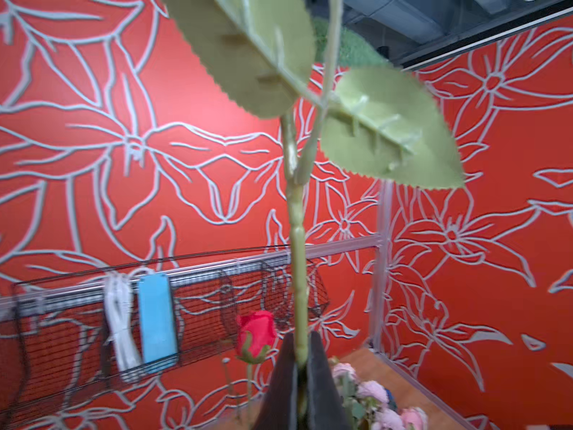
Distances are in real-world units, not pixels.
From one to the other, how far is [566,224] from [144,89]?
91.7cm

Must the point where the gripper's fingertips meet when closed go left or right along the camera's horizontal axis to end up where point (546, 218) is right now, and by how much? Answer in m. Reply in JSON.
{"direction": "right", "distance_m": 0.581}

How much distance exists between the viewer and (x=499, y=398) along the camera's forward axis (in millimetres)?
618

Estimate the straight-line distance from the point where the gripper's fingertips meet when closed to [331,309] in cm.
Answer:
80.5

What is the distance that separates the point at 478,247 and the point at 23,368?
1.007m

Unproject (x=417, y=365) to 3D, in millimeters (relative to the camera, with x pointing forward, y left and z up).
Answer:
(818, -454, -482)

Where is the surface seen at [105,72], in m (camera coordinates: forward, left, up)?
(0.456, 0.333, 0.247)

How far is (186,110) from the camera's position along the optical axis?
1.733ft

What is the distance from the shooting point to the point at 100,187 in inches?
18.99

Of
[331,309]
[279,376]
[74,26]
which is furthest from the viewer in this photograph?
[331,309]

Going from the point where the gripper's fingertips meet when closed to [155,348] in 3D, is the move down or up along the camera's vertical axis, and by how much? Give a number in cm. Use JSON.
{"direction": "down", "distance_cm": 17.1}

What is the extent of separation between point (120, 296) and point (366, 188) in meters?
0.732

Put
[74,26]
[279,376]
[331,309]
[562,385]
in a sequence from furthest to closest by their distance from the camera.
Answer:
[331,309] > [562,385] > [74,26] > [279,376]

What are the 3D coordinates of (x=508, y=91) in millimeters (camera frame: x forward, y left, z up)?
(546, -541, 281)

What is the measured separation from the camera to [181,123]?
1.729ft

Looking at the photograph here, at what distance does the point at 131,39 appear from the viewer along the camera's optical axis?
0.465 metres

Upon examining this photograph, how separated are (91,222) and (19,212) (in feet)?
0.311

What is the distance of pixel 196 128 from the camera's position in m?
0.544

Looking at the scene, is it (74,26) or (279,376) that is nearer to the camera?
(279,376)

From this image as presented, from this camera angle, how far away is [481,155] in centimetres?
60.7

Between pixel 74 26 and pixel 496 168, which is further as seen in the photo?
pixel 496 168

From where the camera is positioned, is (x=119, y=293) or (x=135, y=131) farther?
(x=135, y=131)

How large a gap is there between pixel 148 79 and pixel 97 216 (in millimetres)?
271

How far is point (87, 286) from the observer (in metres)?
0.485

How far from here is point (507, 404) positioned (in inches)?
23.74

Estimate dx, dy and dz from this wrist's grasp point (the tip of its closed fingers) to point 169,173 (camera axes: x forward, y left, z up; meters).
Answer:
(0.438, 0.256, 0.133)

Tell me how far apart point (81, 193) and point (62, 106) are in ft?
0.472
